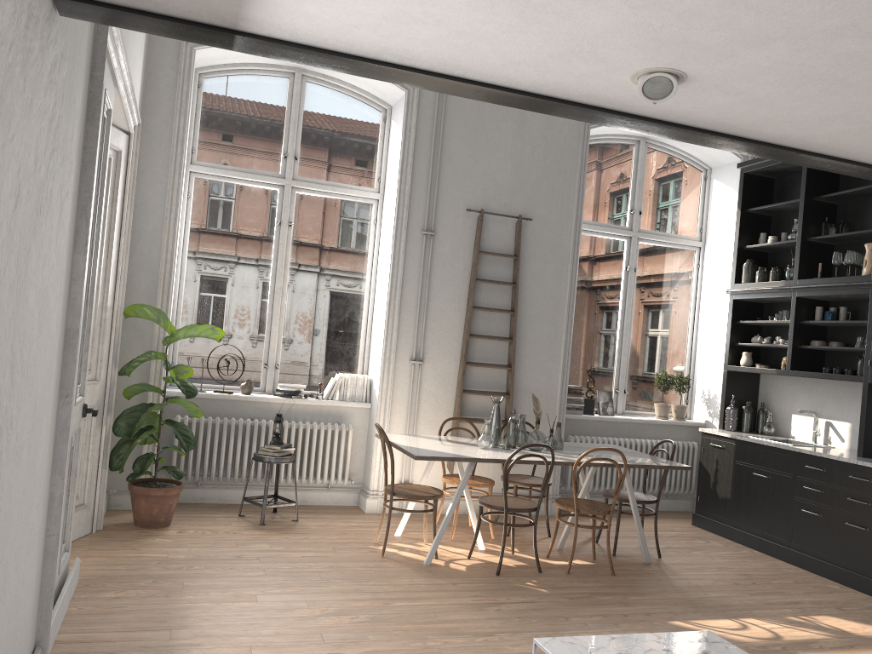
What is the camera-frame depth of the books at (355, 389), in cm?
696.8
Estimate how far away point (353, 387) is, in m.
6.947
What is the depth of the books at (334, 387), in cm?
688.8
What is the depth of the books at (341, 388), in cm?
693.3
